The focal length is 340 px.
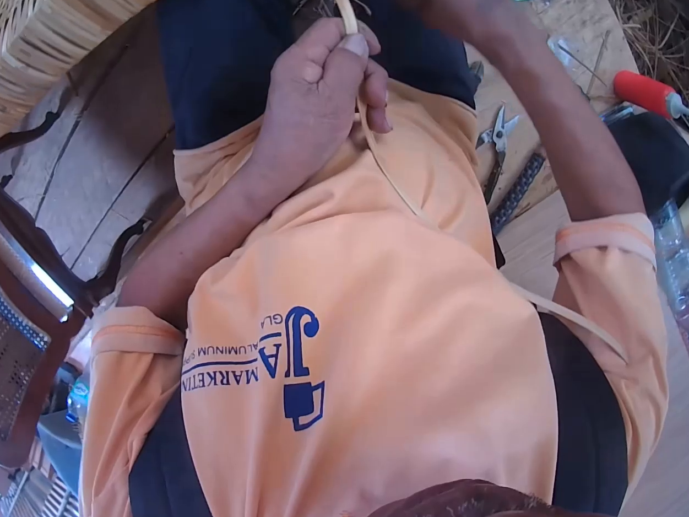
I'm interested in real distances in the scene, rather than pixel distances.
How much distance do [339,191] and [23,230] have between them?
79.2 cm

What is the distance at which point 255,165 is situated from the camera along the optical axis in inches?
8.40

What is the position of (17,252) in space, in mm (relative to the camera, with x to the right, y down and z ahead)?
(-753, 5, 511)

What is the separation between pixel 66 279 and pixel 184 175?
22.04 inches

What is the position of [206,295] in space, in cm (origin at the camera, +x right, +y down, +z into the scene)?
(-9.0, 2.5, 20.8)

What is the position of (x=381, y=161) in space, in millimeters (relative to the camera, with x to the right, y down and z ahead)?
(28, -70, 239)

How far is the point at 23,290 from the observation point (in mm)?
579

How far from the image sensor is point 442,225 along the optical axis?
246 millimetres

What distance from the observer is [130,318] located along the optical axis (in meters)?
0.210

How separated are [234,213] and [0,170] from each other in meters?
1.561

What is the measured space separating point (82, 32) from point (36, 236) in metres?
0.653

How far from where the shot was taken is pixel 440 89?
0.328 meters

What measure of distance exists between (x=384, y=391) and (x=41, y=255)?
0.820 m

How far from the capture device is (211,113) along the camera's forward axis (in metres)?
0.302

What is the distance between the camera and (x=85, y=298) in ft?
2.097

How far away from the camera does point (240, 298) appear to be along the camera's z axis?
198mm

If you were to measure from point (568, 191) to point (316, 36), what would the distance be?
0.828 ft

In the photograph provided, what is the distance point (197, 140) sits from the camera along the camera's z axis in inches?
12.25
